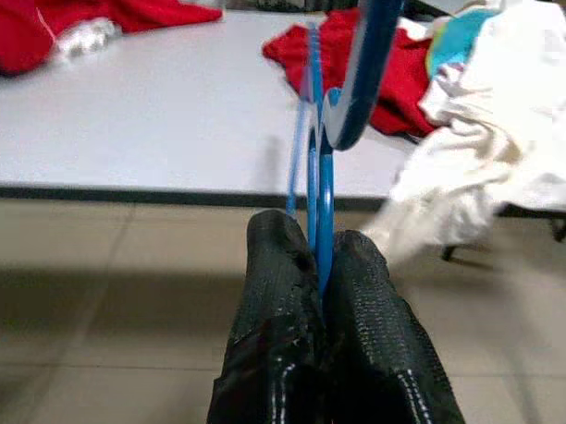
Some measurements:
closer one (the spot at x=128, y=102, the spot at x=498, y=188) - the spot at x=498, y=188
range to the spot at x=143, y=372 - 36.0 inches
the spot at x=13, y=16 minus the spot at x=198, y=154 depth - 4.6 inches
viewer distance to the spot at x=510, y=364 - 38.0 inches
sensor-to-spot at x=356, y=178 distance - 11.3 inches
